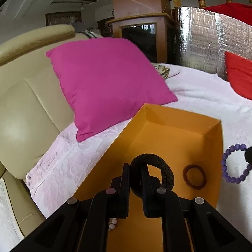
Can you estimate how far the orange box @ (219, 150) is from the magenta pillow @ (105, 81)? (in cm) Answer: 32.3cm
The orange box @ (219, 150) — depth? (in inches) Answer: 7.2in
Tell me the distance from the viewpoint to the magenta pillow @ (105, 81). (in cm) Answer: 32.8cm
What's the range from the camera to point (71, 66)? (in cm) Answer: 31.1cm
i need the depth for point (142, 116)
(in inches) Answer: 12.3in
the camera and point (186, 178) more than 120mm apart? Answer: yep
